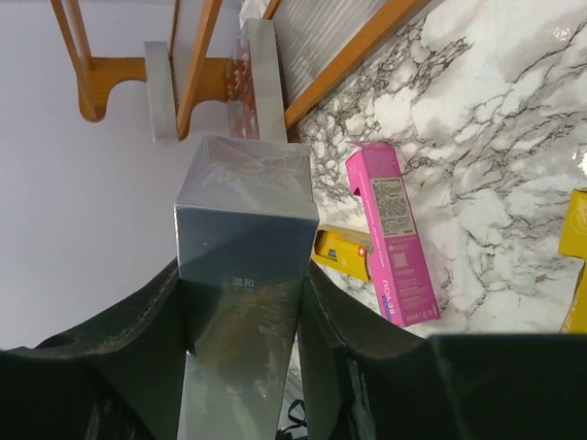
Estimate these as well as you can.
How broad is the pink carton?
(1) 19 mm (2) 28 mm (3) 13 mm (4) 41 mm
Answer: 4
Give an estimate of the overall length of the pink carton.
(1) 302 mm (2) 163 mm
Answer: 2
